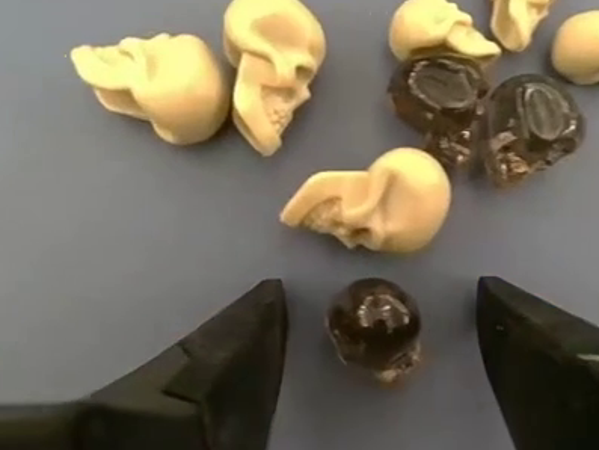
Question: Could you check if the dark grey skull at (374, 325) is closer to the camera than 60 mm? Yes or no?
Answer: No.

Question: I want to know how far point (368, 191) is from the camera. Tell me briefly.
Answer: 96 mm, roughly.

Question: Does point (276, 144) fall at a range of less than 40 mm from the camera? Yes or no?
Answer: No.

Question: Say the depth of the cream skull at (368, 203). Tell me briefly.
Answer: That's 95 mm.

